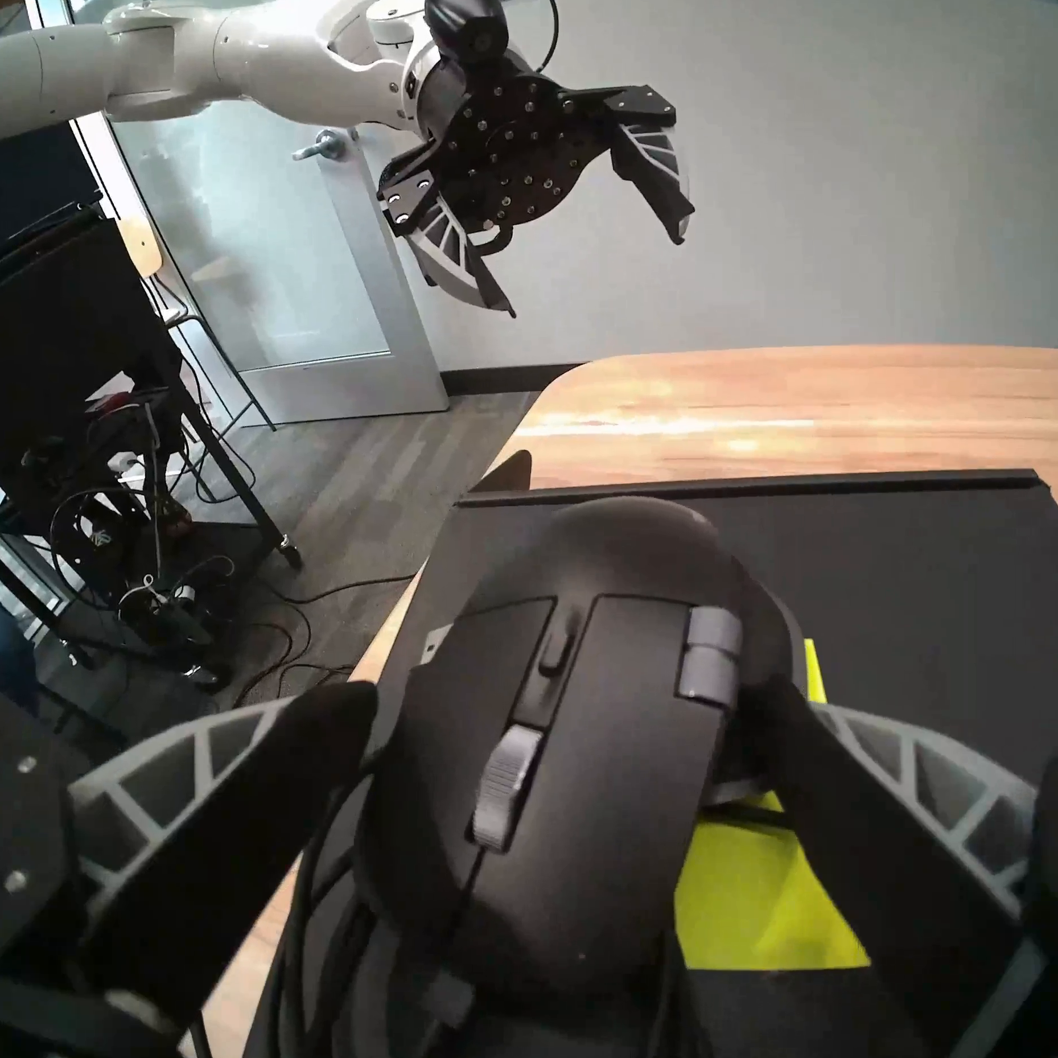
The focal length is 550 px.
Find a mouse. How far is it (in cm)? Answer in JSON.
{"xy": [535, 795], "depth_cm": 8.4}
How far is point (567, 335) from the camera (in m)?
1.967
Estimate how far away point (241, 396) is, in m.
2.351
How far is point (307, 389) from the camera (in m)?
2.264
